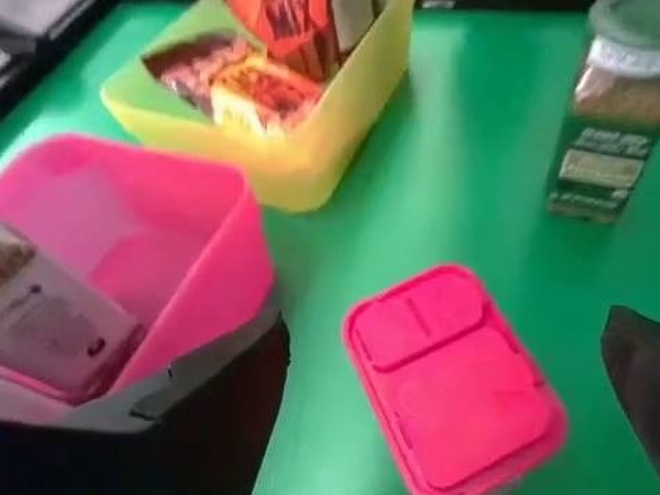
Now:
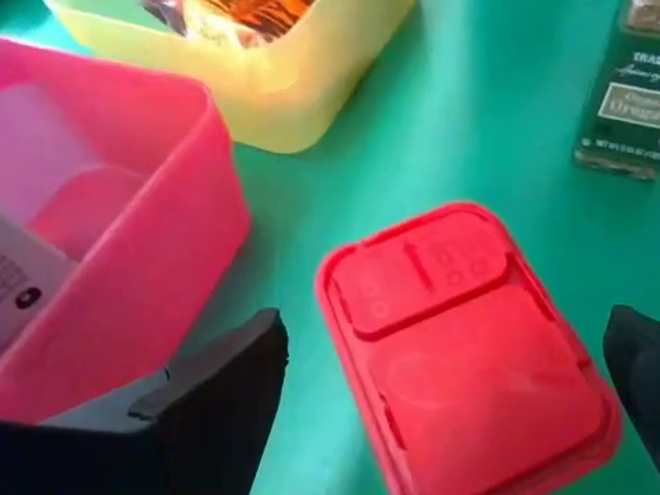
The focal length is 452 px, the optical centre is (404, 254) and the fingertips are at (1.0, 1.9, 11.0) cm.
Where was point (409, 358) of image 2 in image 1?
[413, 385]
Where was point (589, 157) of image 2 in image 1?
[559, 207]
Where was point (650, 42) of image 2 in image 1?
[595, 122]
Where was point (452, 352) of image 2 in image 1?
[443, 379]
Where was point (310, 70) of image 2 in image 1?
[321, 148]
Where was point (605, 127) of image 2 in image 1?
[567, 185]
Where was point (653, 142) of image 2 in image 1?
[608, 195]
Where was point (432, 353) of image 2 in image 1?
[429, 380]
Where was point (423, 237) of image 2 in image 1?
[420, 293]
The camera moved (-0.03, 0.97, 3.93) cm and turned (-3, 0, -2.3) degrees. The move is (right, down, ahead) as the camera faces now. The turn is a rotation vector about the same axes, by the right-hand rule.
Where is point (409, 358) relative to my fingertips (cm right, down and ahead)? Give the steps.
In image 1: (413, 385)
Lens distortion: small
With the camera's turn undone = (413, 385) rotated by (3, 0, 2.3) degrees = (408, 360)
Shift in y = 360 − 358 = 2 px, too small to triangulate
Depth ≈ 9.1 cm
Right of the camera = (x − centre x) × depth ÷ focal length = (409 − 404) × 9.1 ÷ 452 = 0.1 cm
Down from the camera = (y − centre y) × depth ÷ focal length = (358 − 254) × 9.1 ÷ 452 = 2.1 cm
From the fingertips = (right, down, depth) − fingertips = (0.1, 2.1, 9.1) − (1.0, 1.9, 11.0) = (-0.9, 0.2, -1.9) cm
Between the fingers? yes
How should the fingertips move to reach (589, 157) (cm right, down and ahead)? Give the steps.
In image 1: (559, 207)
Lens distortion: small
With the camera's turn undone = (559, 207) rotated by (3, 0, 2.3) degrees = (562, 189)
Shift in y = 189 − 157 = 32 px
Pixels from centre = 189 − 254 = -65 px
Depth = (focal length × move down − pixels from centre × move ahead) ÷ shift = (452 × 0.97 − (-65) × 3.93) ÷ 32 = (438.44 − (-255.45)) ÷ 32 = 693.89 ÷ 32 = 21.7 cm
Right of the camera = (x − centre x) × depth ÷ focal length = (589 − 404) × 21.7 ÷ 452 = 8.9 cm
Down from the camera = (y − centre y) × depth ÷ focal length = (157 − 254) × 21.7 ÷ 452 = -4.7 cm
From the fingertips = (right, down, depth) − fingertips = (8.9, -4.7, 21.7) − (1.0, 1.9, 11.0) = (7.9, -6.6, 10.7) cm
Between the fingers? no
